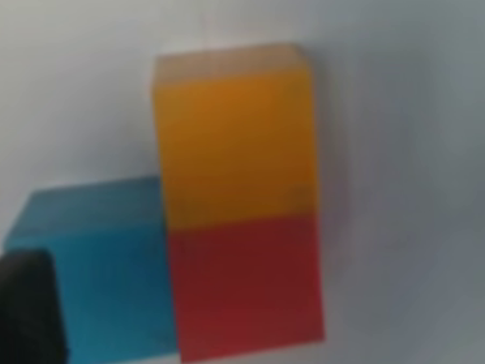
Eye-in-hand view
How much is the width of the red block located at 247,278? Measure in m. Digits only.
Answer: 0.038
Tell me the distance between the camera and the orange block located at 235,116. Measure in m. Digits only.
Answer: 0.197
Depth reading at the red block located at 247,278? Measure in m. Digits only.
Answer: 0.206
